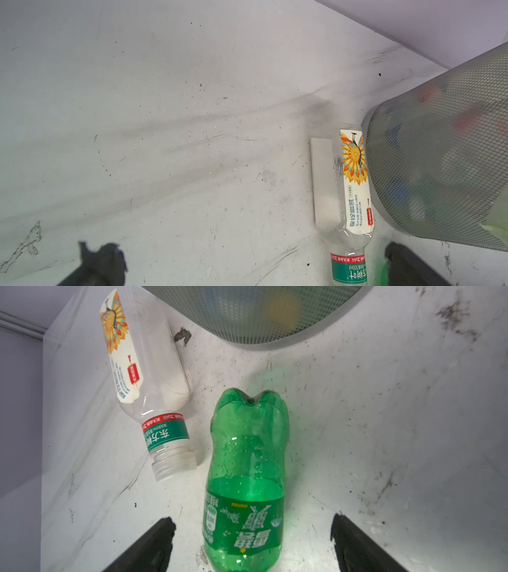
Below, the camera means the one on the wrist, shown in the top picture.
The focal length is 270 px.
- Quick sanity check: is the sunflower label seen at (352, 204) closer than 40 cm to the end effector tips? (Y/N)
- Y
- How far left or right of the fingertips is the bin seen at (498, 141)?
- 230 mm to the right or so.
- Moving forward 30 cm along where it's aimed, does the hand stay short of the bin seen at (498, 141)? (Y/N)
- N
